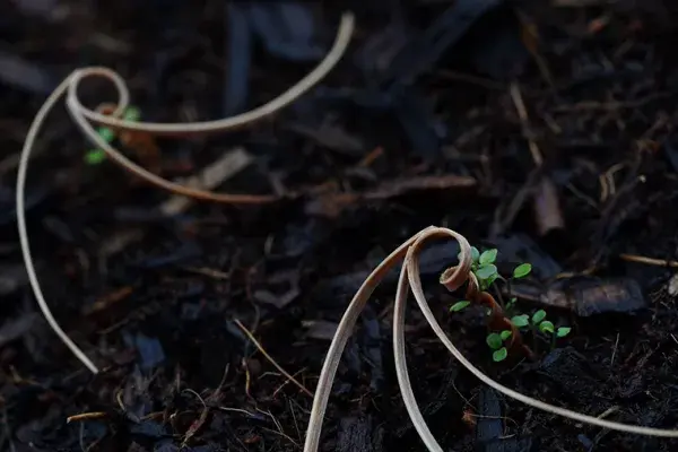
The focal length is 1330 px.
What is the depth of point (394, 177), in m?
0.441
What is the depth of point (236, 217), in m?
0.445
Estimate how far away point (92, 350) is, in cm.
40.8
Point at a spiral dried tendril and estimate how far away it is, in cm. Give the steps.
Location: (151, 128)
Edges: (19, 219), (351, 33)
Apparent size = sqrt((351 - 19)^2 + (219 - 33)^2) = 381 px
Physical size: about 13.0 cm
Distance from the camera = focal length * physical size / apparent size = 1330 * 13.0 / 381 = 45.4 cm
